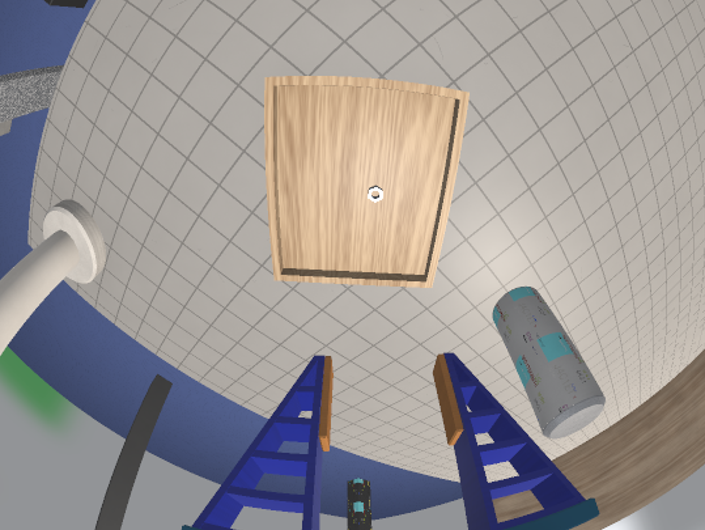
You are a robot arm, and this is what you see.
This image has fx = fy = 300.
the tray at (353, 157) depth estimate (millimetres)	192
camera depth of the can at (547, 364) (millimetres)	176
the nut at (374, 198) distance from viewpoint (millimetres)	203
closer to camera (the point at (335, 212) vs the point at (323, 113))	point at (323, 113)
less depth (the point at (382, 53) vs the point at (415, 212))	point at (382, 53)
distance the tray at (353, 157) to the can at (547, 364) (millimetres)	199
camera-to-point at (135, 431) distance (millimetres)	1359
